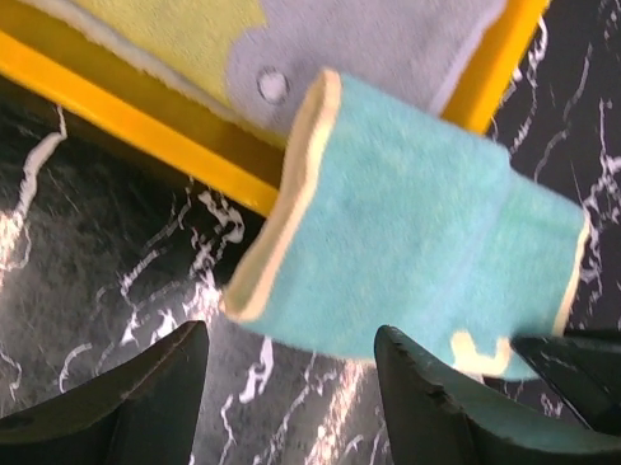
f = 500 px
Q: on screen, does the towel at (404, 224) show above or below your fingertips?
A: The towel at (404, 224) appears above the fingertips in the 2D image.
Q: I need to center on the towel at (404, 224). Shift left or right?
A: Right for the towel at (404, 224).
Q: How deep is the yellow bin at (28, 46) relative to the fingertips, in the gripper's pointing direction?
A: About 10.4 centimeters along the axis.
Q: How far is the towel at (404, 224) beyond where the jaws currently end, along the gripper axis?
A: I'd say 7.5 centimeters.
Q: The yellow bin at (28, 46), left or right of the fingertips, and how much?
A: Should be 10.0 centimeters left.
